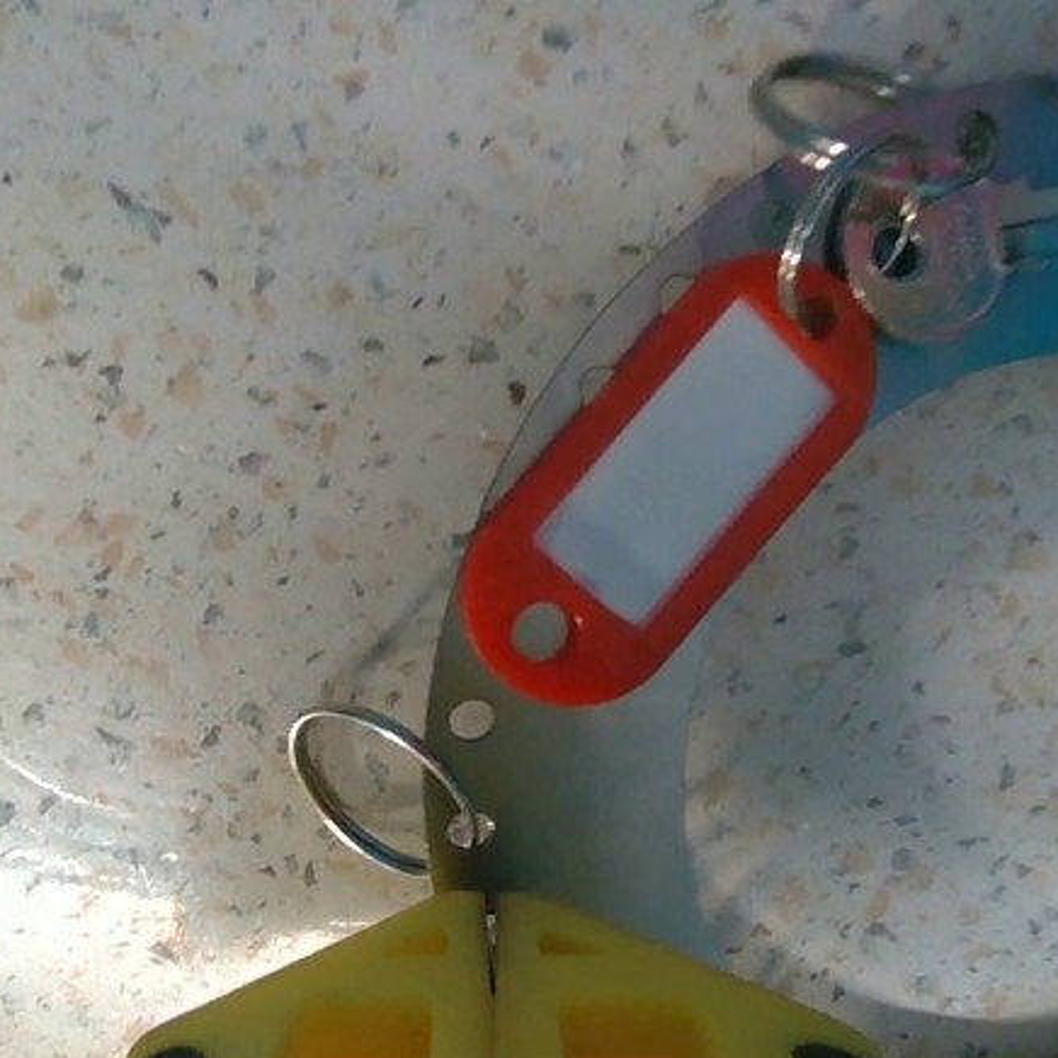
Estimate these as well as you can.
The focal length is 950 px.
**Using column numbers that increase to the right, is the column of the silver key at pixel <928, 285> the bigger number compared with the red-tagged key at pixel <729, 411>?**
yes

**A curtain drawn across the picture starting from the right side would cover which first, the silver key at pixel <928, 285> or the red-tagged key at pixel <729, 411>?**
the silver key

